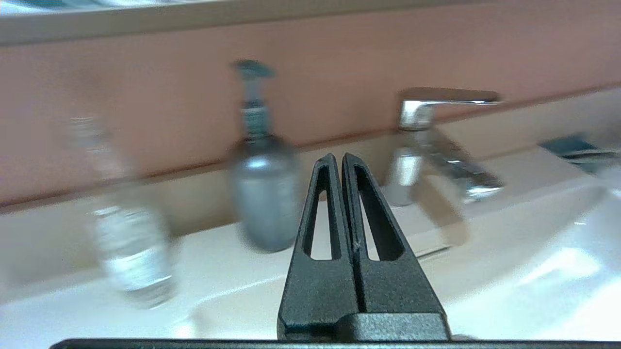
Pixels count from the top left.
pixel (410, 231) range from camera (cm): 40.3
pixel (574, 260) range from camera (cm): 43.1
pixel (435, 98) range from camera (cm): 34.0
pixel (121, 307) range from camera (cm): 39.3
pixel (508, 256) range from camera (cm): 44.4
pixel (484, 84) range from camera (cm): 43.9
